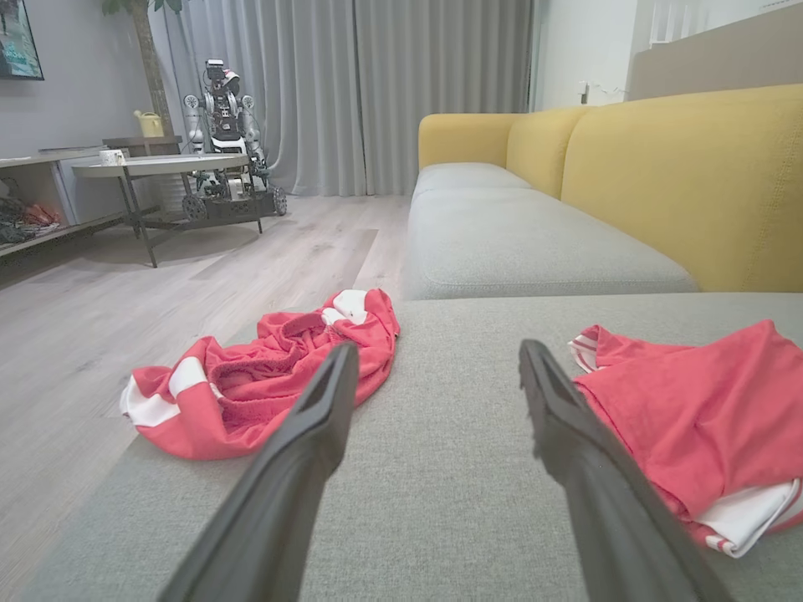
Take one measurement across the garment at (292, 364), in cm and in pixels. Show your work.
Physical span ≈ 25.4 cm
Endpoints: (142, 434), (395, 318)
Span in pixels = √((395 - 142)² + (434 - 318)²) = 278 px
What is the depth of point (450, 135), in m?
2.691
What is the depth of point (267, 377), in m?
0.393
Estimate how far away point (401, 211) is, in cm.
287.7
